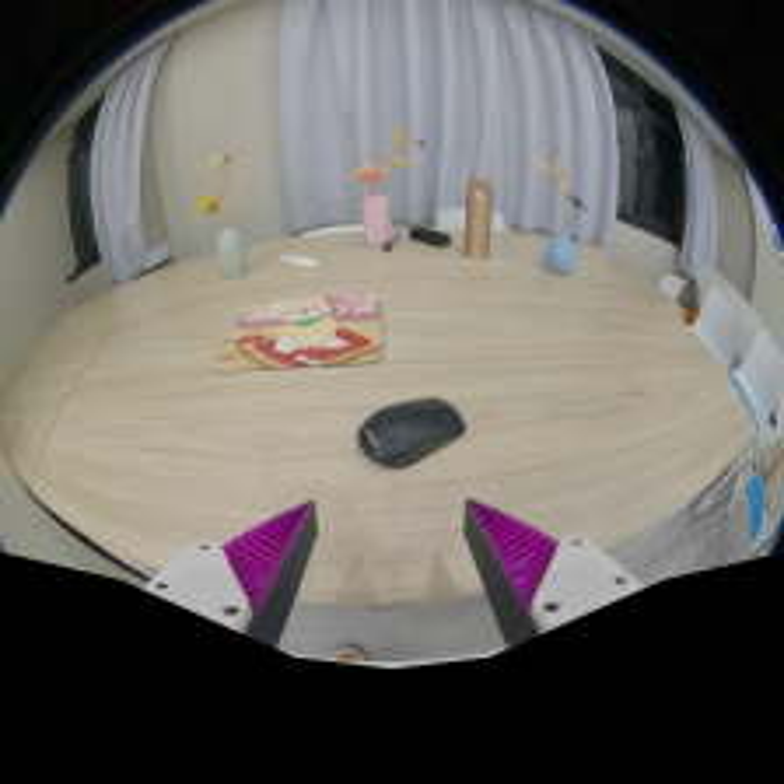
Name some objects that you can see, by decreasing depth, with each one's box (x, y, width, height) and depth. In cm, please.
1. white chair: [434, 206, 74, 25], 118.9 cm
2. pink vase: [364, 196, 28, 52], 67.2 cm
3. blue vase: [546, 231, 32, 45], 61.1 cm
4. light green vase: [217, 228, 28, 52], 59.6 cm
5. brown tumbler: [462, 175, 32, 84], 57.7 cm
6. colorful mouse pad: [214, 294, 168, 77], 45.6 cm
7. black computer mouse: [357, 399, 109, 70], 28.2 cm
8. white plastic object: [144, 539, 108, 91], 7.0 cm
9. white plastic object: [532, 536, 112, 98], 7.0 cm

